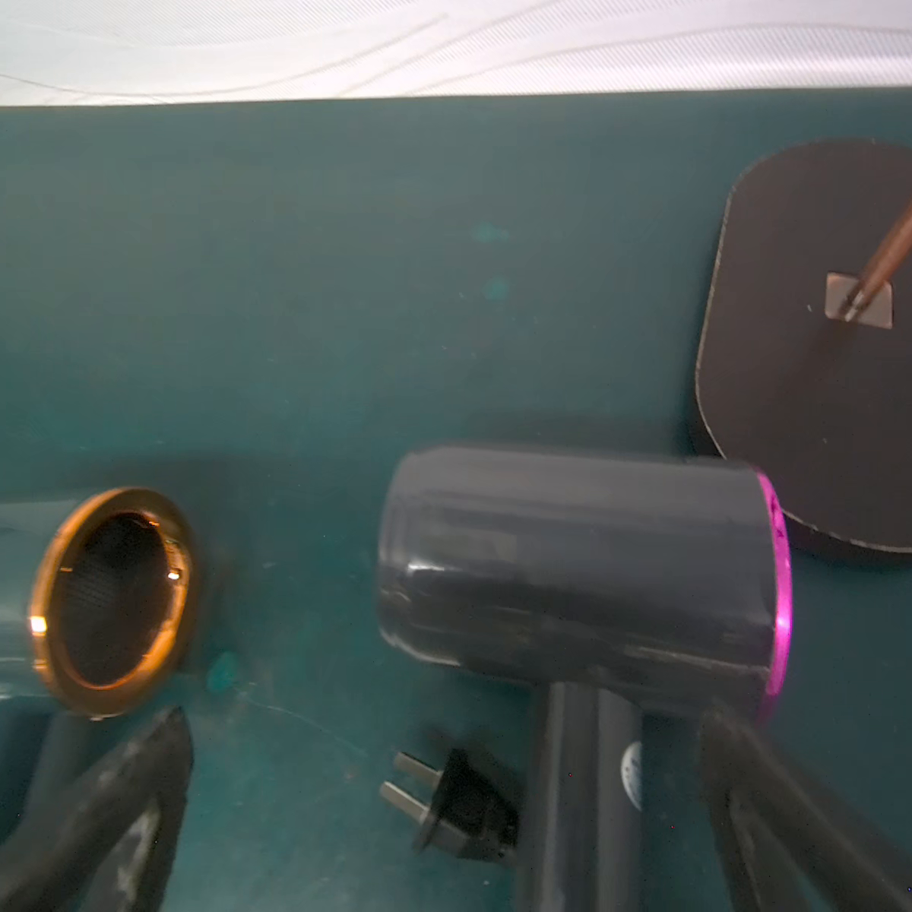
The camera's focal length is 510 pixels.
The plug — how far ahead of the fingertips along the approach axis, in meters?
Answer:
0.038
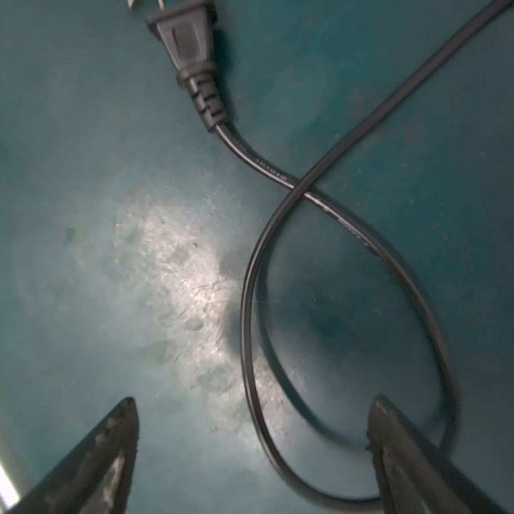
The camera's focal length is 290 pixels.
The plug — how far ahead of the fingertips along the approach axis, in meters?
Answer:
0.085
